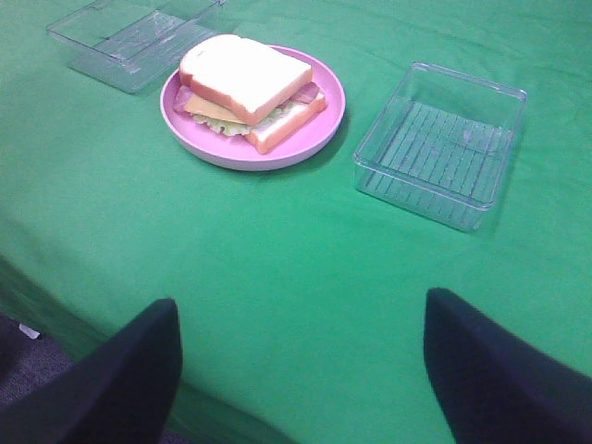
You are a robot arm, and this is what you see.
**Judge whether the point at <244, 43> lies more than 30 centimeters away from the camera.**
Yep.

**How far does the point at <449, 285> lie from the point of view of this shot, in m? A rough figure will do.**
0.40

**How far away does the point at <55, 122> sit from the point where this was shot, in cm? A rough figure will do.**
51

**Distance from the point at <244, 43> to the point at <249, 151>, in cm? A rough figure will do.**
14

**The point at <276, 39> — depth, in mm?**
642

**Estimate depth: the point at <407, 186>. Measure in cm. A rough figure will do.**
43

